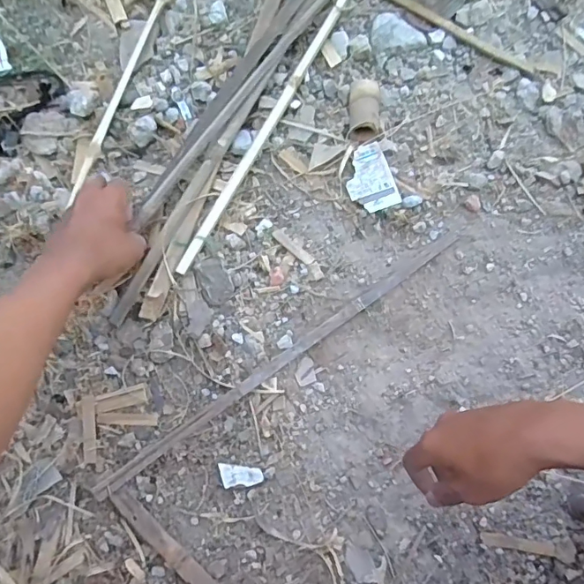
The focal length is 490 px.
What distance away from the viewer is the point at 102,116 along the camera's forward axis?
62.7cm

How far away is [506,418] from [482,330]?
235 millimetres

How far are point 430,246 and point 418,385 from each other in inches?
6.75

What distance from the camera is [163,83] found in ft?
2.14

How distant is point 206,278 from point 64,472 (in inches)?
10.28

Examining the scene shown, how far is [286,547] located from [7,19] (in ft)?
2.46

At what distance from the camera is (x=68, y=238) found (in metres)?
0.45

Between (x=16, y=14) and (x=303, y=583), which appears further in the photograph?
(x=16, y=14)

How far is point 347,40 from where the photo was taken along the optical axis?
2.183 feet

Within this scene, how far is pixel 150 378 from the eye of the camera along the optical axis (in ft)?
1.87

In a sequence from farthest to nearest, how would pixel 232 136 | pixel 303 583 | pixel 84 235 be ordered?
pixel 232 136
pixel 303 583
pixel 84 235

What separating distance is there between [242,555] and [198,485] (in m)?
0.09

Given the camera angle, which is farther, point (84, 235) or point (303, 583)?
point (303, 583)

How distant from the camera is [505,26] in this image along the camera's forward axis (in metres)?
0.68

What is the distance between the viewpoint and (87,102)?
2.035 feet

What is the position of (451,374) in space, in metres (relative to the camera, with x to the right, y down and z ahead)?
(0.183, 0.095, 0.568)

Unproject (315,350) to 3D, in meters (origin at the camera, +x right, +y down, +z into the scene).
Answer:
(0.027, 0.069, 0.580)

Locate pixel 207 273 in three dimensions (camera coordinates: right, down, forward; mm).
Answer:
(-99, -21, 582)

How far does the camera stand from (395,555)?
52.0 centimetres

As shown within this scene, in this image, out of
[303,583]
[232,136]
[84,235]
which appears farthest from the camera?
[232,136]

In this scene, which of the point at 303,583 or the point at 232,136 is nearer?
the point at 303,583

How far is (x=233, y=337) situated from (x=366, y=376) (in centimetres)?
16.1

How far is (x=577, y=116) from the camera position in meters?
0.64
